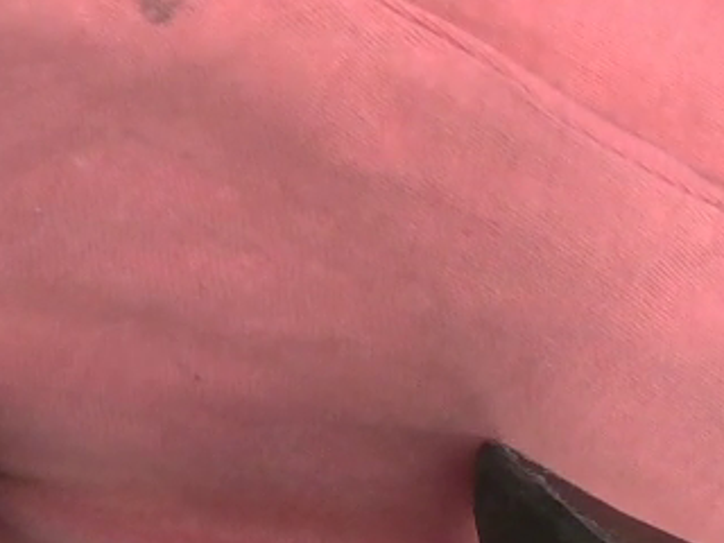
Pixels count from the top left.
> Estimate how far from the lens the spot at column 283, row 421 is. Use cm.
The spot at column 283, row 421 sits about 15.0 centimetres away.
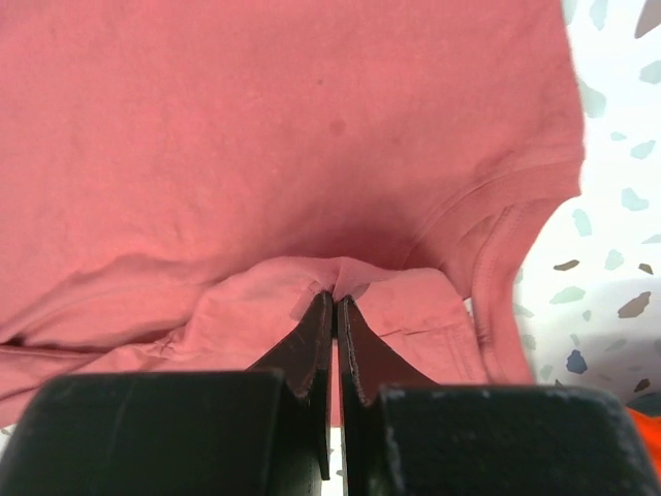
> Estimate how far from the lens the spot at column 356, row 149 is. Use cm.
The spot at column 356, row 149 sits about 23.0 centimetres away.
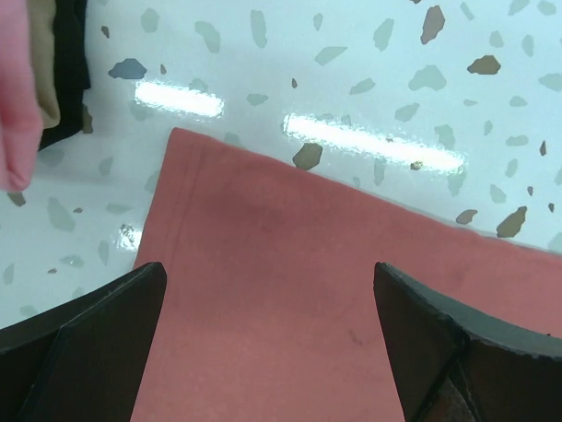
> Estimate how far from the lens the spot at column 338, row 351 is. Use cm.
The spot at column 338, row 351 sits about 24.0 centimetres away.
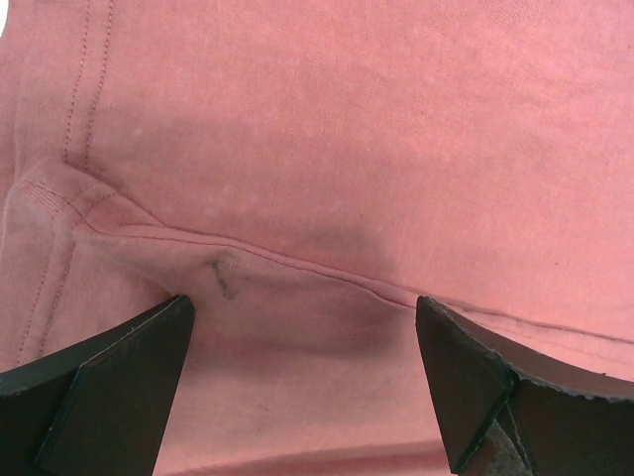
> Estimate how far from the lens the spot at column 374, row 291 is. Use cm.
The spot at column 374, row 291 sits about 15.5 centimetres away.
